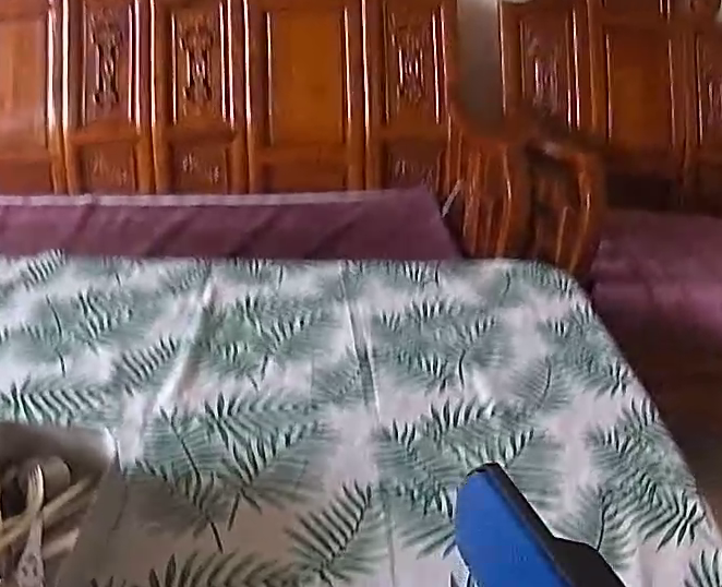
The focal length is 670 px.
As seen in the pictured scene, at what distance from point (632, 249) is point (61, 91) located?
131.8 centimetres

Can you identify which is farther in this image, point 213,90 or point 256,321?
point 213,90

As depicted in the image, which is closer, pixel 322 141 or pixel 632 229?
pixel 632 229

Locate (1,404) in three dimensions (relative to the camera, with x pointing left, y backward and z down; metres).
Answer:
(0.349, -0.588, 0.113)

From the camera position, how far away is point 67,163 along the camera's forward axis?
58.39 inches

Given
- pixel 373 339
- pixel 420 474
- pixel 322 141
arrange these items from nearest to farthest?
pixel 420 474, pixel 373 339, pixel 322 141

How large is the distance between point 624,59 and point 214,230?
105.1 cm

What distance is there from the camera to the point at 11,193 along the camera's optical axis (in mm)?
1494

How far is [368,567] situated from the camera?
0.465 meters

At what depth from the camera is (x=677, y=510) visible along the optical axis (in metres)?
0.528

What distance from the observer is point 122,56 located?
4.703ft

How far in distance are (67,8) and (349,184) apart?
0.799 meters

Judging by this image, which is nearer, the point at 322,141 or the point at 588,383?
the point at 588,383

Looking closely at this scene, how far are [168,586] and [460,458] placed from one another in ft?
0.898

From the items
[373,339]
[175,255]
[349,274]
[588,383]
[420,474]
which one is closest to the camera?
[420,474]

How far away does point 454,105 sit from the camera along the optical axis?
147.2cm

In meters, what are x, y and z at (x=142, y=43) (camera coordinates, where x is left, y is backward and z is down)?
(0.486, -1.430, -0.588)

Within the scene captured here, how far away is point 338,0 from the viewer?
4.676 ft

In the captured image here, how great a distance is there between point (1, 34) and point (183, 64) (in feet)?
1.587

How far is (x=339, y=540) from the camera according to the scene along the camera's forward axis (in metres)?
0.489

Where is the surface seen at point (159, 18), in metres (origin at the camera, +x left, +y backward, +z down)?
(0.440, -1.418, -0.644)

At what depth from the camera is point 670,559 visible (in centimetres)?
47.8

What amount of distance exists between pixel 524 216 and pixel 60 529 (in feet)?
2.519
